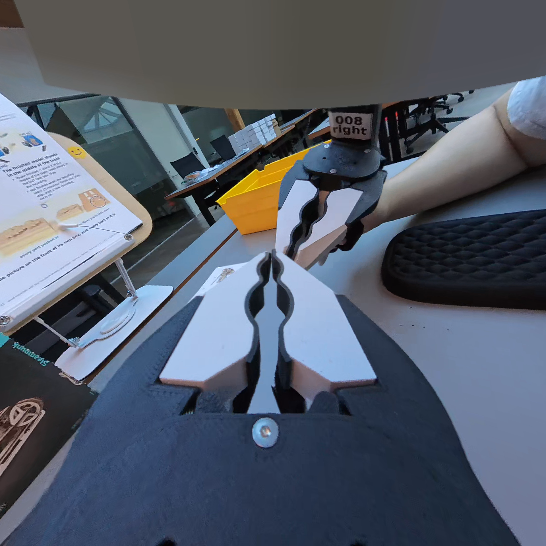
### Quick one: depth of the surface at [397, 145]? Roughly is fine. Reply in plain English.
The photo places the surface at [397, 145] at a depth of 8 ft.

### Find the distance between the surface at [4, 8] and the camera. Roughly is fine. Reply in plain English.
The surface at [4, 8] lies at roughly 9 ft from the camera.

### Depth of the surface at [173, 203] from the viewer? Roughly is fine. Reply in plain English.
The surface at [173, 203] appears at a camera distance of 16 ft.

